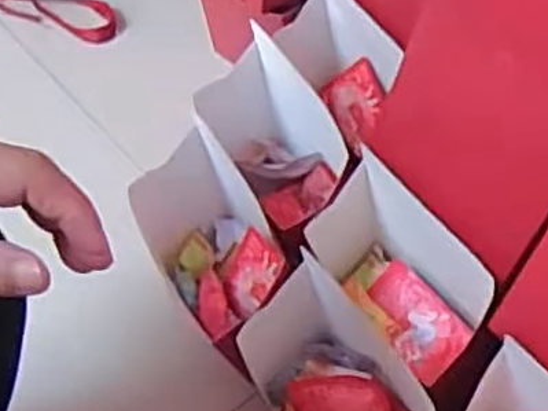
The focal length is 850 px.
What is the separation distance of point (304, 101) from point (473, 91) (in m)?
0.149

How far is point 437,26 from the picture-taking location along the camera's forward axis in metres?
0.613

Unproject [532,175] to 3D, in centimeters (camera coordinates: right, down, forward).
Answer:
(18.4, -2.2, 59.5)

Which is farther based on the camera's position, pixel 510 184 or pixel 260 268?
pixel 260 268

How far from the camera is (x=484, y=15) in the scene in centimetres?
58.0

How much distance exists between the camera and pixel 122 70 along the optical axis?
1.078 meters

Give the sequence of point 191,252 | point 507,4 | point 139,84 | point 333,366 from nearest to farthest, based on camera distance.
1. point 507,4
2. point 333,366
3. point 191,252
4. point 139,84

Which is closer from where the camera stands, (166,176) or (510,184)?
(510,184)

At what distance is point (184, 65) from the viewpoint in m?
1.080

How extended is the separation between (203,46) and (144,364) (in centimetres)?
42.9

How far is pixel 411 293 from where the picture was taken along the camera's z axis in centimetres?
70.3

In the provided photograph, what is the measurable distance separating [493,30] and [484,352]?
222 mm

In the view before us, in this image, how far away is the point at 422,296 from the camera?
0.698 meters

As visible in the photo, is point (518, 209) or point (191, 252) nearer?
point (518, 209)

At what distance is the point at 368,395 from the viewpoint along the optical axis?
2.104 ft

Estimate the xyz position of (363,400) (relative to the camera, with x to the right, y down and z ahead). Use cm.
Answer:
(6.9, 15.1, 64.4)

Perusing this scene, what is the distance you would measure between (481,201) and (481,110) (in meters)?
0.068

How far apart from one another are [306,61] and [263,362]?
285 mm

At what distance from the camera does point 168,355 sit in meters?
0.866

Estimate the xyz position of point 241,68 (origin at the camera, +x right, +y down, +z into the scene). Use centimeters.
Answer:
(-2.8, -11.9, 74.8)

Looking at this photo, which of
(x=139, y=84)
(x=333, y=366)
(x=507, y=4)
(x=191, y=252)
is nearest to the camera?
(x=507, y=4)

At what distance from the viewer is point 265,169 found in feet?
2.627
